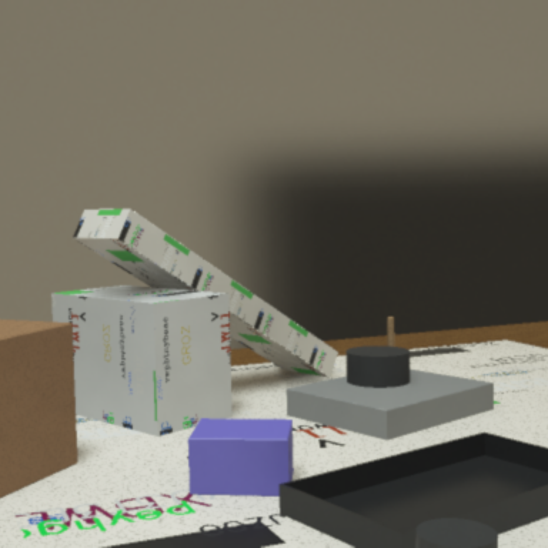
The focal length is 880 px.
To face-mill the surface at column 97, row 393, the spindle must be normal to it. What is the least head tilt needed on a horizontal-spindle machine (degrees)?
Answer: Around 0 deg
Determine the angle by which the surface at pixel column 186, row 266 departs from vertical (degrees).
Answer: Around 0 deg
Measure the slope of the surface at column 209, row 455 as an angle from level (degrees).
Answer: Around 90 deg
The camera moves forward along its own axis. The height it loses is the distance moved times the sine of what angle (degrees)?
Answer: Around 5 deg
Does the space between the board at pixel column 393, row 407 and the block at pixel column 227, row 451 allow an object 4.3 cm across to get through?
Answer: Yes
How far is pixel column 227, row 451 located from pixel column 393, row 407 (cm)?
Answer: Around 13.8 cm
